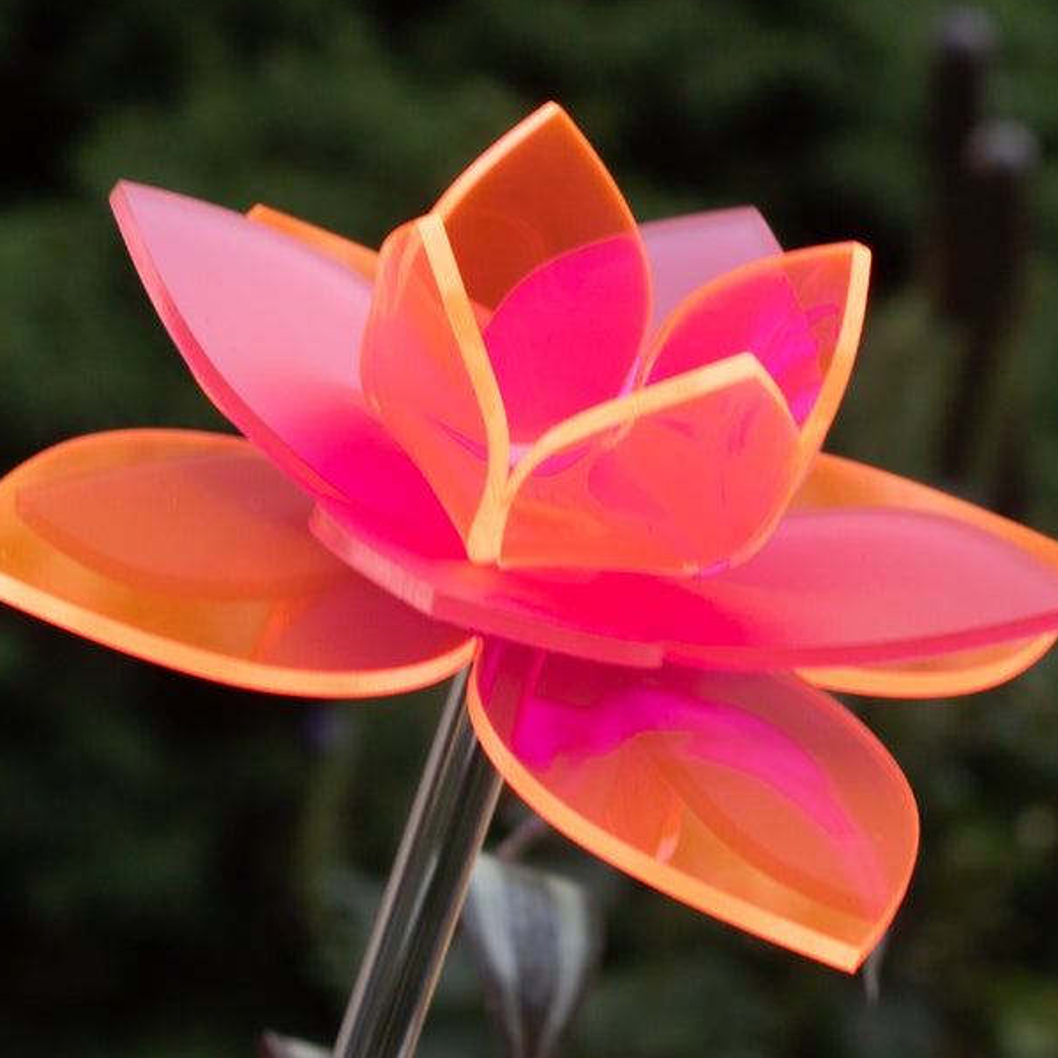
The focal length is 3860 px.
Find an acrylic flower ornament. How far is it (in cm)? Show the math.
Position in the image: (546, 516)
Edge pixels: (138, 272), (997, 680)
Apparent size = √((997 - 138)² + (680 - 272)²) = 951 px
Actual size ≈ 12.9 cm
Distance from the camera = focal length × actual size / apparent size = 3860 × 12.9 / 951 = 52.4 cm
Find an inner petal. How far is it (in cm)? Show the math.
Position in the image: (435, 373)
Edge pixels: (400, 228), (476, 529)
Apparent size = √((476 - 400)² + (529 - 228)²) = 310 px
Actual size ≈ 4.2 cm
Distance from the camera = focal length × actual size / apparent size = 3860 × 4.2 / 310 = 52.3 cm
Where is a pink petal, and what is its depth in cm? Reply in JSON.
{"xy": [751, 601], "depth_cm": 53.1}
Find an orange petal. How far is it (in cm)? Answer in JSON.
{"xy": [191, 567], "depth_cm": 52.5}
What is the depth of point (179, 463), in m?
0.54
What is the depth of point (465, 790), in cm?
51.8
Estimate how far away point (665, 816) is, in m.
0.50
